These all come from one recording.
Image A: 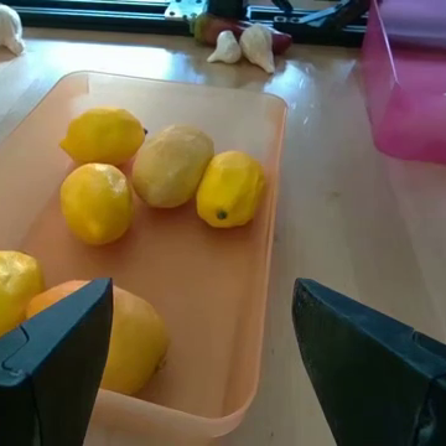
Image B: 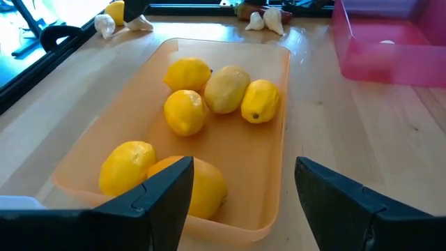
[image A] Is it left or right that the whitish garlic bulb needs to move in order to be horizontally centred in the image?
right

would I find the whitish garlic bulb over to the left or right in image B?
left

